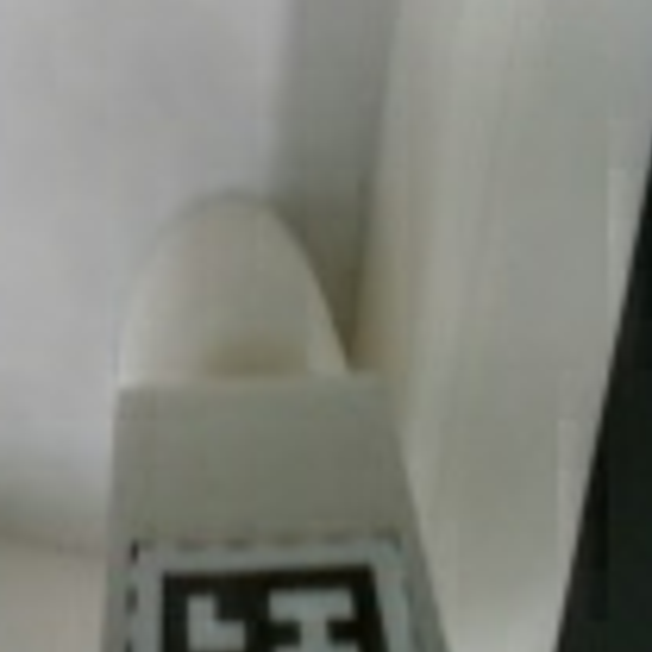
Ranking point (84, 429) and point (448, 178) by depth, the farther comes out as point (84, 429).
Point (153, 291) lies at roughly 14.0cm from the camera.
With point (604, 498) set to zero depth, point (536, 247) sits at -4.4cm.
